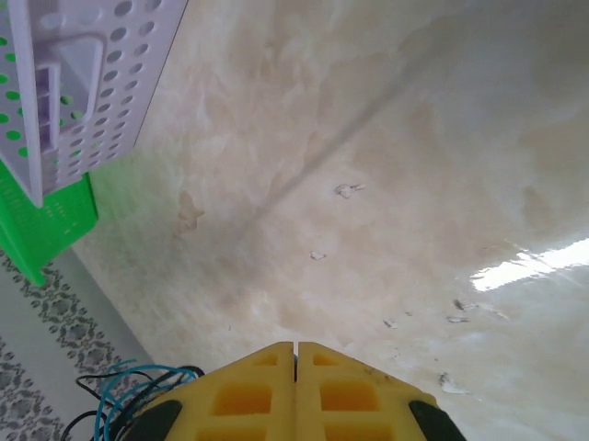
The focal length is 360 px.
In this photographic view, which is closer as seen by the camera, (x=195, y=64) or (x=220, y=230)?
(x=195, y=64)

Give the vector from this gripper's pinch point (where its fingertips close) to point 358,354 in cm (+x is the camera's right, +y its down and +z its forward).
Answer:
(3.9, 4.6, 13.3)

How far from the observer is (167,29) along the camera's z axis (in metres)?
0.18

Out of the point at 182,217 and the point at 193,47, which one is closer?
the point at 193,47

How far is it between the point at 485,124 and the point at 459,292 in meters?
0.07

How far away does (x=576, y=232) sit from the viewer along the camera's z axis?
0.11m

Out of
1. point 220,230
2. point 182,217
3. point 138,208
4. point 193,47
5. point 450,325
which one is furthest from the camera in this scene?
point 138,208

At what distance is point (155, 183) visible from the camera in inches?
11.91

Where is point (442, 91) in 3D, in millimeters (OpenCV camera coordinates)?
(50, -45, 121)

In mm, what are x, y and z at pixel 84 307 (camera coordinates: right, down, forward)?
(-425, 168, 725)

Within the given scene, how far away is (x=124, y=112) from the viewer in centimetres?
23.2

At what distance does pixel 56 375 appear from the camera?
66.3 cm

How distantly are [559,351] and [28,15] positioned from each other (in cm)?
22.0

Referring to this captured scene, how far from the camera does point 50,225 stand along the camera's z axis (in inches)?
15.09

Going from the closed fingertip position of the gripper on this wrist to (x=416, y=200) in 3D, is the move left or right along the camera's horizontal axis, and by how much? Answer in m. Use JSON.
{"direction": "right", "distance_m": 0.049}

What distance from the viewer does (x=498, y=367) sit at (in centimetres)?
16.0

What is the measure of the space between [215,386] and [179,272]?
317mm

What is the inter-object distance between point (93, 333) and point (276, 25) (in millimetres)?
751

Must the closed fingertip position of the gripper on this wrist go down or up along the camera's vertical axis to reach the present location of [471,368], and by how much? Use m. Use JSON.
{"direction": "down", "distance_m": 0.034}

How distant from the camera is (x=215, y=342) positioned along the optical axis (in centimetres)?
39.6

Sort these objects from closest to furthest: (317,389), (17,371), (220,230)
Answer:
(317,389) < (220,230) < (17,371)

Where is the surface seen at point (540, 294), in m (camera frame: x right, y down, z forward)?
(0.090, 0.026, 0.132)

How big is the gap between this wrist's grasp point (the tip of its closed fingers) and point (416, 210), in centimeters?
8.6

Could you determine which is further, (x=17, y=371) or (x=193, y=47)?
(x=17, y=371)

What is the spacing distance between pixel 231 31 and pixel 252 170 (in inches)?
2.83

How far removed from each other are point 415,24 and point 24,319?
0.81 metres

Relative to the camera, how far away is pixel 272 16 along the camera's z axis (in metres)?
0.15
